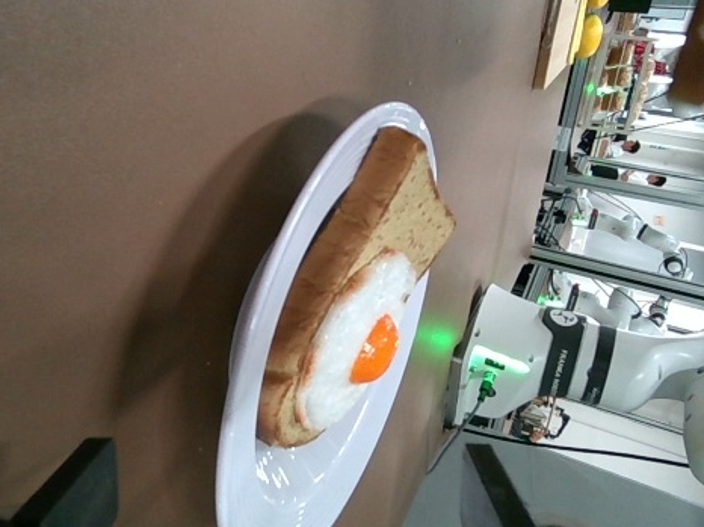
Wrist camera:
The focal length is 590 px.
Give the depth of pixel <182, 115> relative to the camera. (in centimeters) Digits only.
17.5
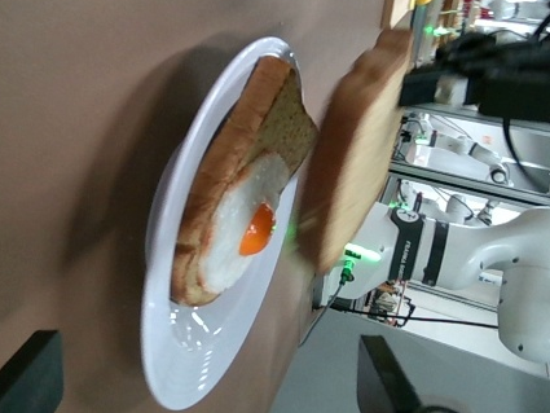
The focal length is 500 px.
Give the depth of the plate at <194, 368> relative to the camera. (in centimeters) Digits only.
29.7
